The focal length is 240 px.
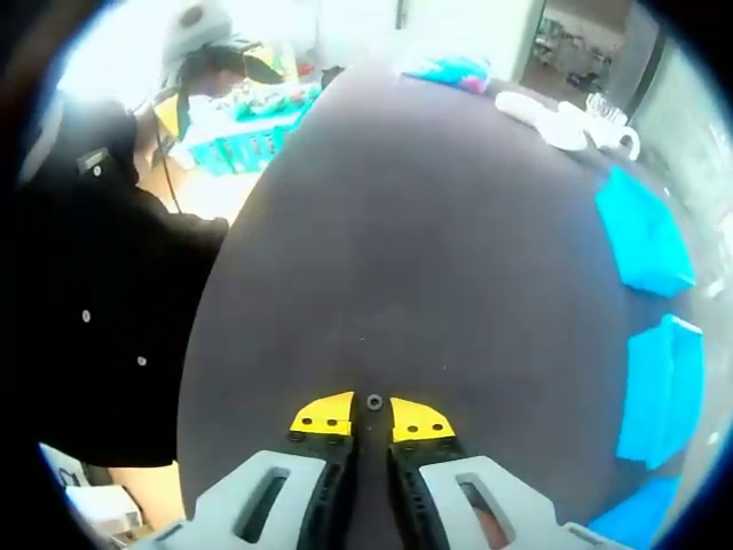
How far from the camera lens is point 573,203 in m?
0.178

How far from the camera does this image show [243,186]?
3.877 feet

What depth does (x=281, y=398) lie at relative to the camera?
12.1 centimetres

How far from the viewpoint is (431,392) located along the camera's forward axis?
0.401 feet

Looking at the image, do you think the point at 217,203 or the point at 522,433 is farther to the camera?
the point at 217,203

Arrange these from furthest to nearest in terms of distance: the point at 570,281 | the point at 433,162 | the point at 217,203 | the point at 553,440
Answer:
1. the point at 217,203
2. the point at 433,162
3. the point at 570,281
4. the point at 553,440

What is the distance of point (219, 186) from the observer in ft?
3.930

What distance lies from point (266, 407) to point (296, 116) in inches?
49.10

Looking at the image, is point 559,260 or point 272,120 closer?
point 559,260

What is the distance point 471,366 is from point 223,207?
4.756 feet

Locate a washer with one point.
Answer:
(373, 402)

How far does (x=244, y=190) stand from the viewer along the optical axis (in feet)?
3.835

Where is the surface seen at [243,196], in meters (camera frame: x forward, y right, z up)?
(1.154, -0.763, 0.487)

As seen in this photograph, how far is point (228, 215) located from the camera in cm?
110.7

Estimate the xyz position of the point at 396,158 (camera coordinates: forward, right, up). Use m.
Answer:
(0.190, 0.015, 0.107)

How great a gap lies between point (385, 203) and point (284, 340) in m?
0.116

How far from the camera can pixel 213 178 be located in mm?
1230

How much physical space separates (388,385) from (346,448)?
0.211 feet
